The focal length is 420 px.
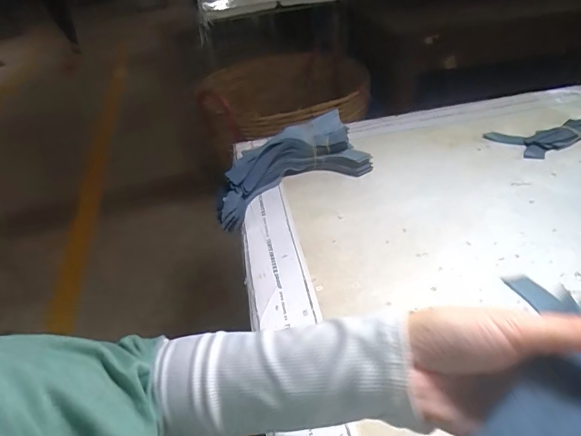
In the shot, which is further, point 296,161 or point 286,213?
point 296,161

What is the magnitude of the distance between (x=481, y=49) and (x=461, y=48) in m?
0.08

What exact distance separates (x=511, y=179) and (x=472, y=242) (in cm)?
15.4

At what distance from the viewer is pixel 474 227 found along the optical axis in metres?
0.52

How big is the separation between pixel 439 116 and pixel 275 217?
0.40 metres

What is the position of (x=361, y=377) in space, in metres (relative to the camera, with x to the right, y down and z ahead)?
(0.039, 0.087, 0.228)

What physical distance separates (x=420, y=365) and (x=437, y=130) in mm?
594

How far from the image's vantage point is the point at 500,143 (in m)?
0.67

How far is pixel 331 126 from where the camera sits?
25.35 inches

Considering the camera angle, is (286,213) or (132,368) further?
(286,213)

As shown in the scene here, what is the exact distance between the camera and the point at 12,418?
0.639 ft

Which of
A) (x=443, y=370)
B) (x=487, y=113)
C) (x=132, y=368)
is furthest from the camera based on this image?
(x=487, y=113)

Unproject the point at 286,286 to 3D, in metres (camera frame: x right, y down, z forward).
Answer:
(-0.004, 0.077, 0.472)

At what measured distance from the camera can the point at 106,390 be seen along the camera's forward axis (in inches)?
10.70

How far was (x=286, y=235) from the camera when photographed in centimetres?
54.3

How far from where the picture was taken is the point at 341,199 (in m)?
0.60

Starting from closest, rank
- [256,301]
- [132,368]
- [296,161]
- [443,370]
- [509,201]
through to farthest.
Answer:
[443,370]
[132,368]
[256,301]
[509,201]
[296,161]

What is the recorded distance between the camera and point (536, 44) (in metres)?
1.81

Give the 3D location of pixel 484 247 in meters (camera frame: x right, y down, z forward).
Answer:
(0.230, 0.034, 0.496)

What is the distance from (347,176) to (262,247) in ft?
0.62

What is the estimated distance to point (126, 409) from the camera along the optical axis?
27.6 centimetres

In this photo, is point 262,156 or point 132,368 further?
point 262,156

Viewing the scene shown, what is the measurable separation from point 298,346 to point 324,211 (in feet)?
1.10
